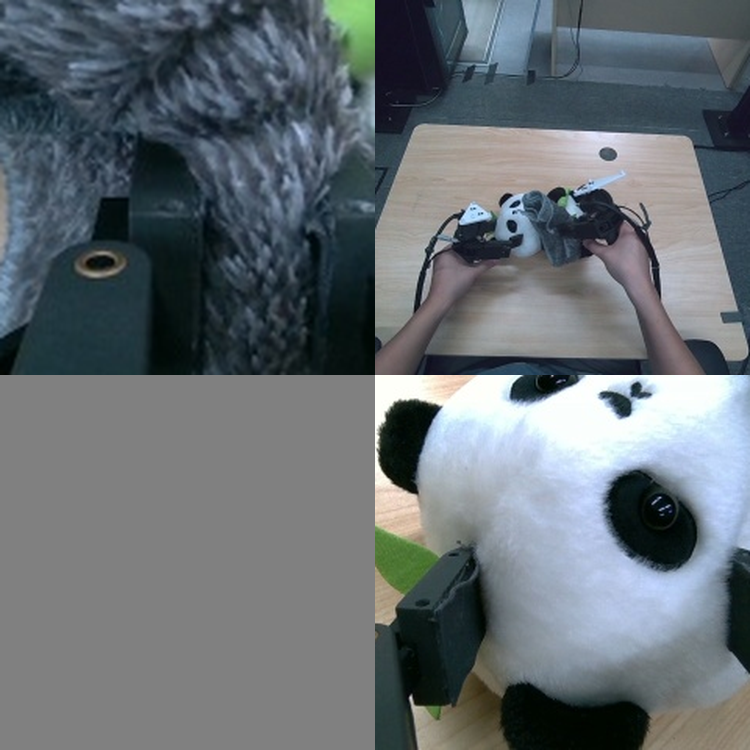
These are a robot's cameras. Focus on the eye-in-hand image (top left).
Between the surface at (299, 284) and the surface at (218, 50), what's the distance (mm)? No need to be exact. Number only.
32
How far is the surface at (299, 230) to the surface at (190, 69) (mm)? No need to be exact. Number only.
25
Straight-line distance, the surface at (213, 239) to the surface at (241, 324) (mm)? No need to be exact. Number only.
12
Estimate how far from the lens the surface at (213, 239) is. Give it in mm. No need to be exact. Number only.
84
Distance of the surface at (241, 324) from the lens (mm)? No need to be exact. Number only.
84
Does the surface at (299, 284) fall at a range of less than 60 mm from the camera?
No
the depth at the surface at (61, 316) (mm)? No need to be exact. Number only.
64
